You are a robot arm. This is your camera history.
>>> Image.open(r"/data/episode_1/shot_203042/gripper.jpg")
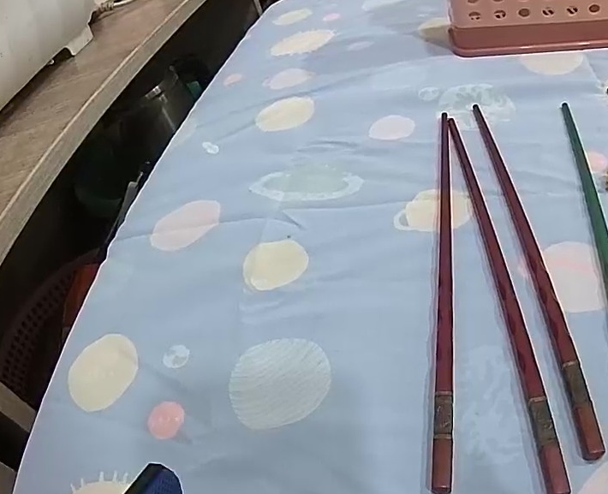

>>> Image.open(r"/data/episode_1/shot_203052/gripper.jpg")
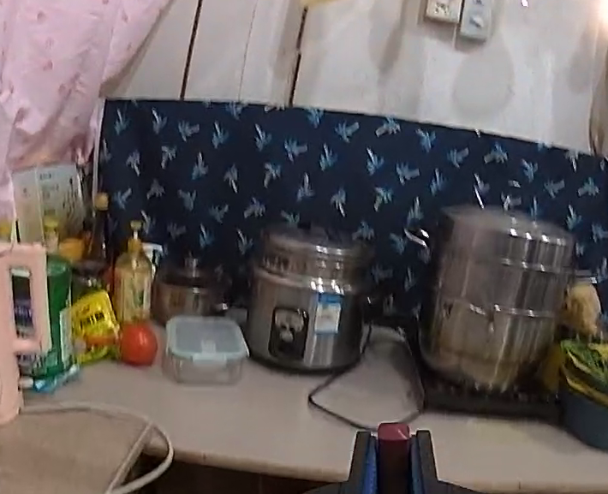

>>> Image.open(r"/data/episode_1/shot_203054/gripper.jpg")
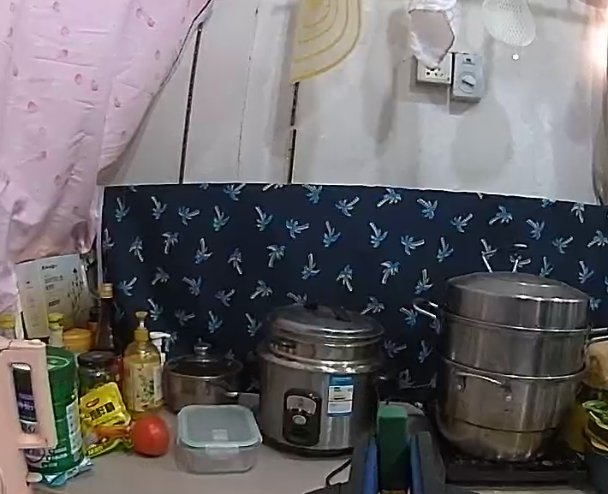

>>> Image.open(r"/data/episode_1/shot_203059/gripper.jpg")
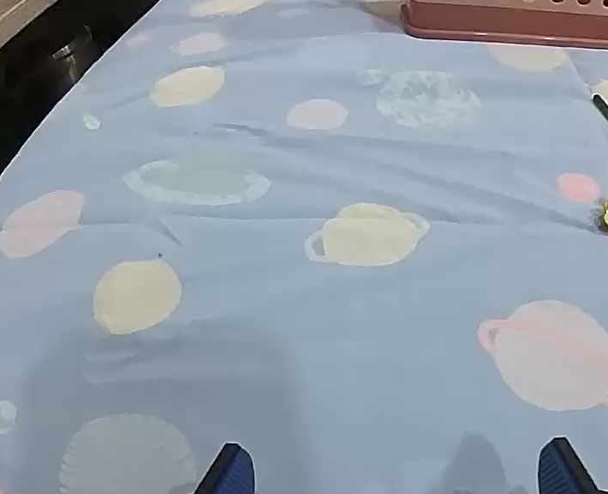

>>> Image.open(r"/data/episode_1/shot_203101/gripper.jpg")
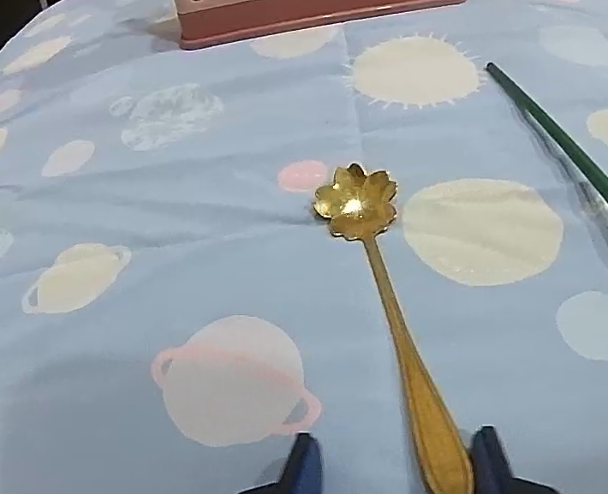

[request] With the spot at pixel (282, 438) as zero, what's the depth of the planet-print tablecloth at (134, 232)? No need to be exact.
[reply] 7 cm.
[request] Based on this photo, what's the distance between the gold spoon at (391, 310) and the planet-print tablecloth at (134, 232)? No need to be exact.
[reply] 10 cm.
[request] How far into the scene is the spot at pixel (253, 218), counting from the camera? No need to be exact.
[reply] 19 cm.
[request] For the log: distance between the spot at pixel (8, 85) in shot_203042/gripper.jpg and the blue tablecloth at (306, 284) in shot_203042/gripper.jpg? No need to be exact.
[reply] 35 cm.
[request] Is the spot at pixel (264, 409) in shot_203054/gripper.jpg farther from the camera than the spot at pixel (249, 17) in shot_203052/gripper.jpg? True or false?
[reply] False.
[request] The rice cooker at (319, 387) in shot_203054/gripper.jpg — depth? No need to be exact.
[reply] 93 cm.
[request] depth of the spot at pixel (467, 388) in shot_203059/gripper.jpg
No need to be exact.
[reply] 15 cm.
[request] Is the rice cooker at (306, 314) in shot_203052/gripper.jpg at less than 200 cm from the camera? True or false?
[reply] True.
